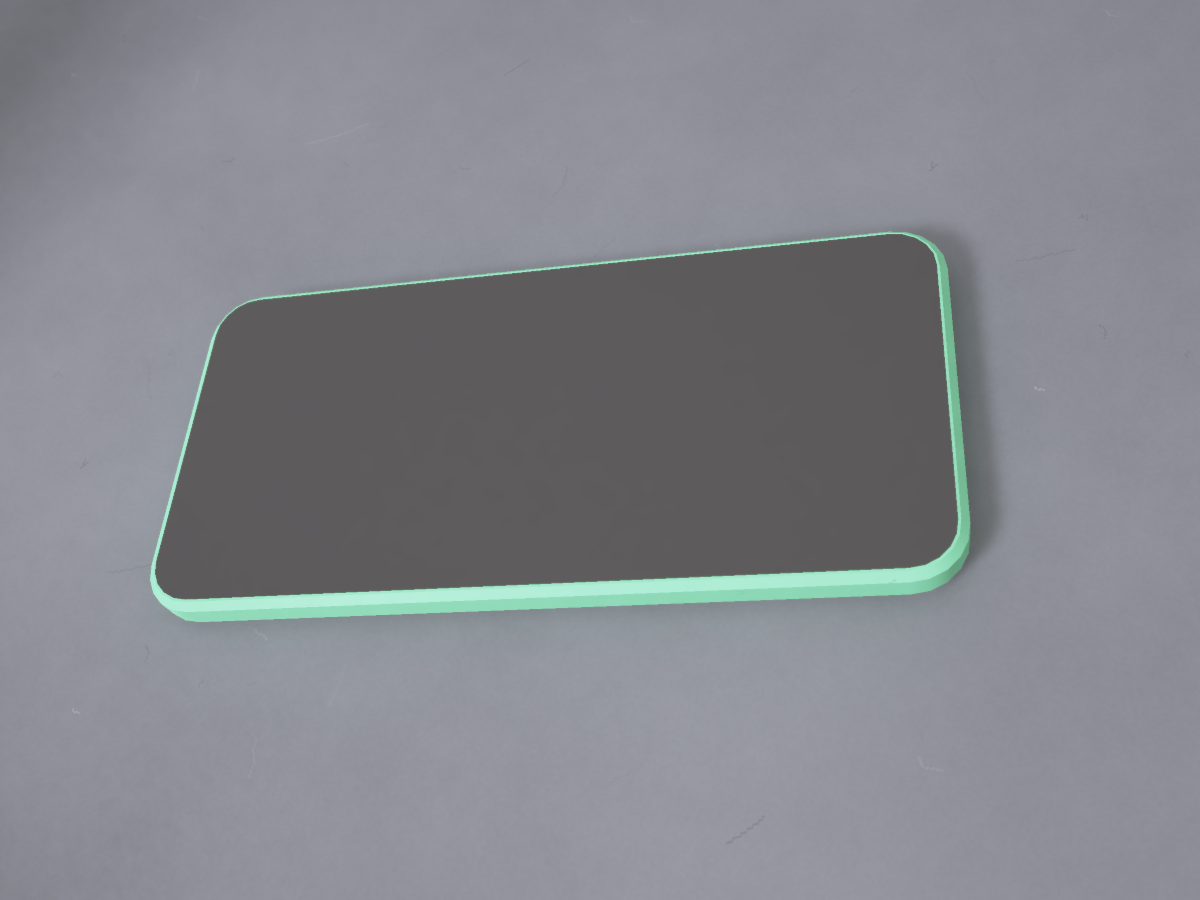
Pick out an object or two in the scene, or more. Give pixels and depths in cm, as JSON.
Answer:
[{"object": "phone", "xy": [578, 439], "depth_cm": 25.2}]

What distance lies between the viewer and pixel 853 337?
0.816ft

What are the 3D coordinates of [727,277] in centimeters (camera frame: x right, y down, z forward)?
(2.6, -3.5, 26.4)

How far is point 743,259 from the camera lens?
10.43 inches

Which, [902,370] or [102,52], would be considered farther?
[102,52]

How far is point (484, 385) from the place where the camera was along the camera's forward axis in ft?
0.868

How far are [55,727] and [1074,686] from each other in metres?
0.192

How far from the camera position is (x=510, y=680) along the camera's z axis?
0.239 meters

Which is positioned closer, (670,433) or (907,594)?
(907,594)

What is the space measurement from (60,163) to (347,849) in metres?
0.215

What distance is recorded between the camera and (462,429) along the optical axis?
0.854 feet

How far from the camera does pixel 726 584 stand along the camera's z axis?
23.0 cm

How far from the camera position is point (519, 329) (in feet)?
0.886

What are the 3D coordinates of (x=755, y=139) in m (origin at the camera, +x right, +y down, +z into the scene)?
(0.035, -0.070, 0.292)

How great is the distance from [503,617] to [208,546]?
6.4cm

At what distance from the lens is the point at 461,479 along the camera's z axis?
25.4 centimetres

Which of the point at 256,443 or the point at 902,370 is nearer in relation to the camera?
the point at 902,370
